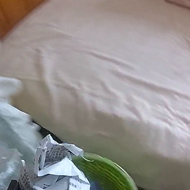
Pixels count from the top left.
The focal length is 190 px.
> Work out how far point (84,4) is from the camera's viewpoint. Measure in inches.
About 36.2 inches from the camera.
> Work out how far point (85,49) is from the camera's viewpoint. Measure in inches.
About 27.5 inches from the camera.
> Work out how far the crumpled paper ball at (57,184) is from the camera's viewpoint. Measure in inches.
About 3.7 inches from the camera.
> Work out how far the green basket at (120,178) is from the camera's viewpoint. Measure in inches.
About 16.5 inches from the camera.
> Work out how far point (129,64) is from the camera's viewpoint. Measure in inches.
About 25.4 inches from the camera.
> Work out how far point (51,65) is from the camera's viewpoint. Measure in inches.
About 25.8 inches from the camera.
